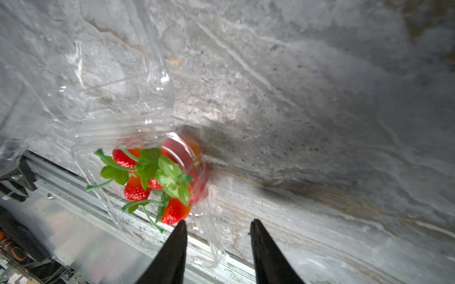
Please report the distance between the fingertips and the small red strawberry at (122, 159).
84 millimetres
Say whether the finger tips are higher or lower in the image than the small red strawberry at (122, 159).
lower
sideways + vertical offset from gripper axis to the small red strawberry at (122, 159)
73 millimetres left, 24 millimetres up
